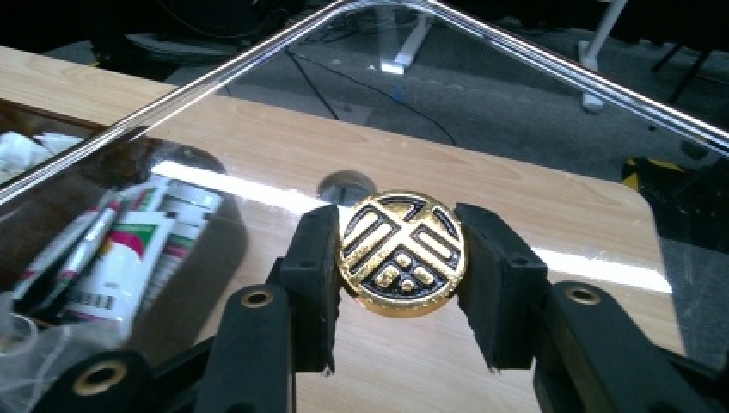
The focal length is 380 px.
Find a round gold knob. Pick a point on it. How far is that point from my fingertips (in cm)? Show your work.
Where the fingertips would meet: pixel (393, 228), depth ~ 11.2 cm
Round gold knob: pixel (401, 253), depth ~ 8.9 cm
Ahead = object depth - fingertip depth = 8.9 - 11.2 = -2.3 cm
Right of the fingertips ~ 0.0 cm
Down from the fingertips ~ 0.5 cm
Distance = sqrt(ahead**2 + right**2 + down**2) = sqrt((-2.3)**2 + 0.0**2 + 0.5**2) = 2.4 cm
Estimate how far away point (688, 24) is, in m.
1.59
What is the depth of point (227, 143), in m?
0.35
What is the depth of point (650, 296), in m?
0.27
